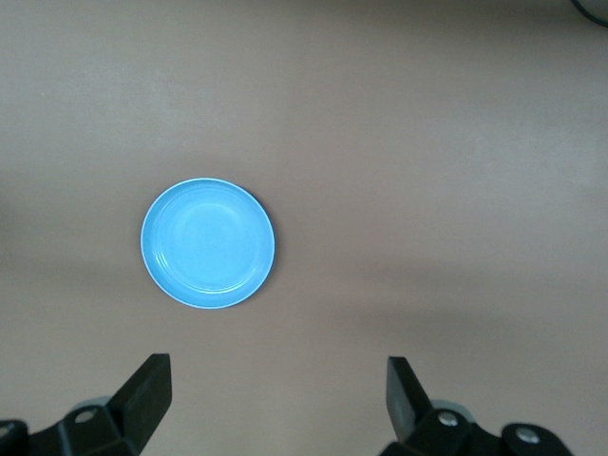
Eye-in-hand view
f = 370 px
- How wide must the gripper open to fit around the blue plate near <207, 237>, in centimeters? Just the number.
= 20
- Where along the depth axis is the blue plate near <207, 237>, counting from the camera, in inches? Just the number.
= 22
